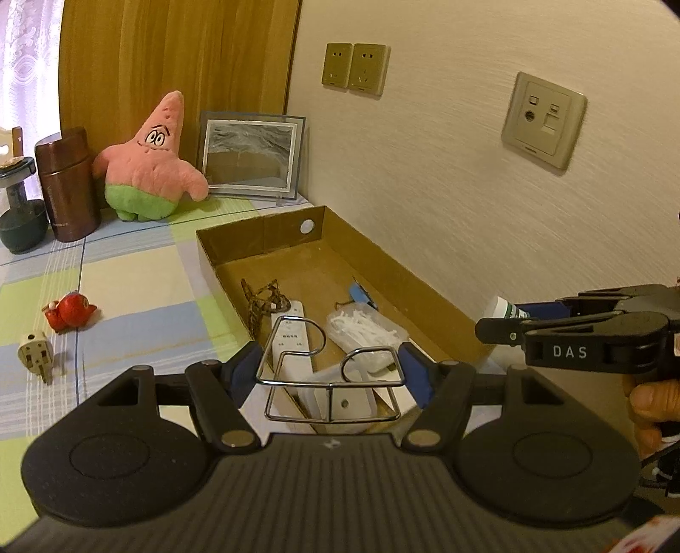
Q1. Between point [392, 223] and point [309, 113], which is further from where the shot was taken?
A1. point [309, 113]

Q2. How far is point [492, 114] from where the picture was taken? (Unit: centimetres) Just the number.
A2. 30

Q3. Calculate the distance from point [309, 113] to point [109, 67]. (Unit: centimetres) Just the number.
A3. 43

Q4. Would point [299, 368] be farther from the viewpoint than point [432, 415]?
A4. Yes

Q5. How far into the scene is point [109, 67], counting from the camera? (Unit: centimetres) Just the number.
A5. 39

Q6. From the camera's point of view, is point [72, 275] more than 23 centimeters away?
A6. Yes

